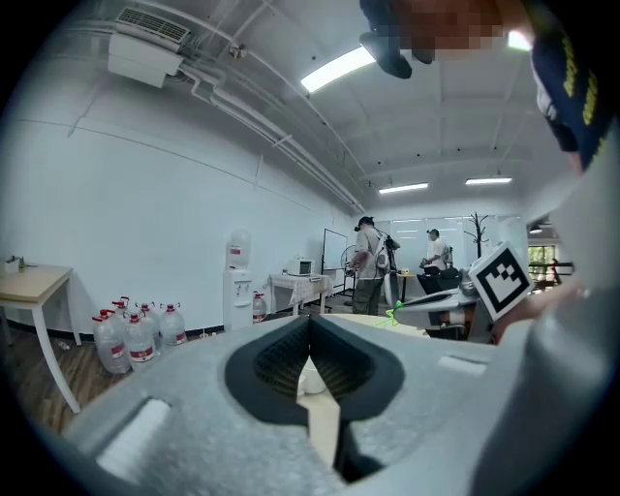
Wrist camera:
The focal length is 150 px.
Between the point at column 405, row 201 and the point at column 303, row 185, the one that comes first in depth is the point at column 303, row 185.
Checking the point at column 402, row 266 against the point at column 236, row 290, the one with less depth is the point at column 236, row 290.
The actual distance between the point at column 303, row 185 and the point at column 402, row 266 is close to 12.2 ft.
